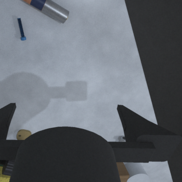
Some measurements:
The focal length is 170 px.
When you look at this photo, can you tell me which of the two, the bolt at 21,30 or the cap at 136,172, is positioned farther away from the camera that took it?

The cap.

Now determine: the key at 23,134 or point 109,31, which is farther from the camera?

The key at 23,134.

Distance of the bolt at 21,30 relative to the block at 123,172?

29.0 cm.

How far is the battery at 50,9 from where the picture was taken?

17.1 cm.

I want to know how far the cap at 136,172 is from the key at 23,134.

21.8 cm.

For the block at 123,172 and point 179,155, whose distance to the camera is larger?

Point 179,155.

